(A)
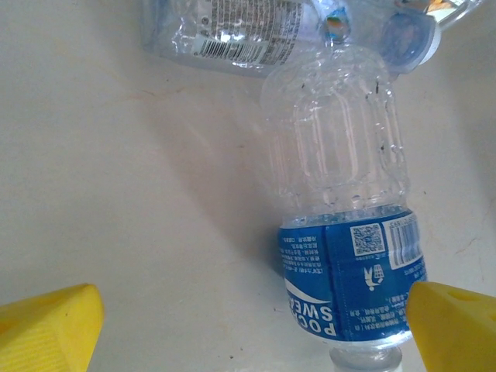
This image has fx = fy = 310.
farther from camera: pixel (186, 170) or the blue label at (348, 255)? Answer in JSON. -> {"value": "pixel (186, 170)"}
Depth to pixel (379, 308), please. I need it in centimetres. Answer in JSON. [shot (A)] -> {"value_cm": 11.5}
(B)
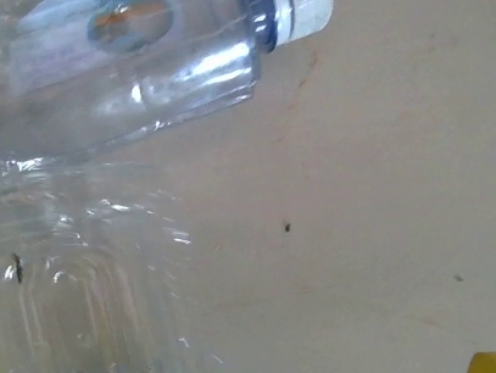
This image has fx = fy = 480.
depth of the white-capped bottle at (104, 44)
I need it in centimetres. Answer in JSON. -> {"value_cm": 11.1}
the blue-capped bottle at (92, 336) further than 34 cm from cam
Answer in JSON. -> {"value": false}
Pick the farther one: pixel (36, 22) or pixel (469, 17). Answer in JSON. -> {"value": "pixel (469, 17)"}
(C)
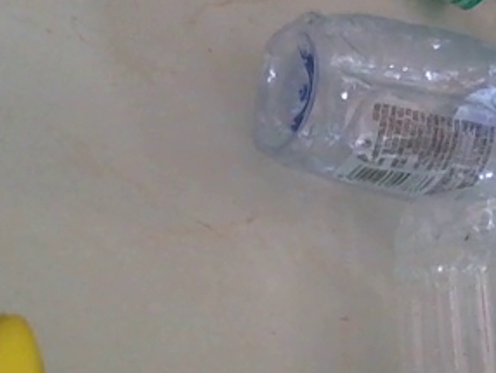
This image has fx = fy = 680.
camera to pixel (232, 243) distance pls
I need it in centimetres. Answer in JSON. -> {"value_cm": 20.3}
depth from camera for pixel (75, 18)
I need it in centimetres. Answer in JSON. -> {"value_cm": 19.9}
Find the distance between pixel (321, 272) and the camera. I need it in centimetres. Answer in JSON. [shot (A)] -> {"value_cm": 12.3}
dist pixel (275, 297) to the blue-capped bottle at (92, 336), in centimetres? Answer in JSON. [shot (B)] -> {"value_cm": 6.0}
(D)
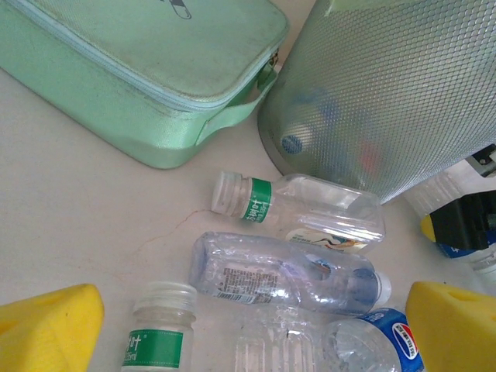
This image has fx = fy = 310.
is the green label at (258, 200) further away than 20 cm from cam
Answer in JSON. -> {"value": true}
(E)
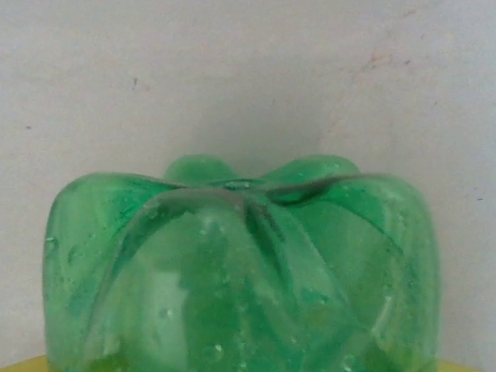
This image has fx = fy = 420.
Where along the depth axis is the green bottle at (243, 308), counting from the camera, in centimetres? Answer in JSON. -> {"value_cm": 5.8}
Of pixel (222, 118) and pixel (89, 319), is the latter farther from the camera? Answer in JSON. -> {"value": false}
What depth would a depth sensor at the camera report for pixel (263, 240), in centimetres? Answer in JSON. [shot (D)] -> {"value_cm": 24.1}
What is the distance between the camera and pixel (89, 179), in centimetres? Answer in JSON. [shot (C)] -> {"value_cm": 19.0}
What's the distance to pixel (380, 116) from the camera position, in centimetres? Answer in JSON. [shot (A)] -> {"value_cm": 13.5}
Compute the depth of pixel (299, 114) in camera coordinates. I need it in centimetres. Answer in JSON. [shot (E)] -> {"value_cm": 10.0}
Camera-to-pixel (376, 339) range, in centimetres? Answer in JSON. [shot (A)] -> {"value_cm": 11.5}
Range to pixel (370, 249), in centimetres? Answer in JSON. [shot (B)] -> {"value_cm": 16.4}
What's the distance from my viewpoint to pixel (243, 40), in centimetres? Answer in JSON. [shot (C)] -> {"value_cm": 22.1}
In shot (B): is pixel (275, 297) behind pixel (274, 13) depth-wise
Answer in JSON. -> {"value": true}
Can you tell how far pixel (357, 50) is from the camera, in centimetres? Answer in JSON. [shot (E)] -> {"value_cm": 9.8}
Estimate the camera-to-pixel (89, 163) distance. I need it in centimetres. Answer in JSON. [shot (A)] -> {"value_cm": 12.6}
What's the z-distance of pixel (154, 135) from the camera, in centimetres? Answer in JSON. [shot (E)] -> {"value_cm": 10.2}
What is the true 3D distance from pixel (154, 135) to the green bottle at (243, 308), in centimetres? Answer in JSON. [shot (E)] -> {"value_cm": 5.7}
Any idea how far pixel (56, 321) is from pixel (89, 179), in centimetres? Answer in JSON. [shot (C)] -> {"value_cm": 3.6}
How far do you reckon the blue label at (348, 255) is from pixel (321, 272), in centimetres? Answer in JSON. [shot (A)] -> {"value_cm": 1.3}
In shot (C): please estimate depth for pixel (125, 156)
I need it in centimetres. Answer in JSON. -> {"value_cm": 19.6}
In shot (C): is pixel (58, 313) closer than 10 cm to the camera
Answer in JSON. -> {"value": false}
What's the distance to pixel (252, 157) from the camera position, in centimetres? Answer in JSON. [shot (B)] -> {"value_cm": 16.2}
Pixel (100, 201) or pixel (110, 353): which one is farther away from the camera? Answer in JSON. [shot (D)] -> {"value": "pixel (100, 201)"}
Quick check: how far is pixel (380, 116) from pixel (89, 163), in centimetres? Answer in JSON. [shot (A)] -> {"value_cm": 12.7}
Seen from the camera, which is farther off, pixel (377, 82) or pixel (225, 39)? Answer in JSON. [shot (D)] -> {"value": "pixel (225, 39)"}
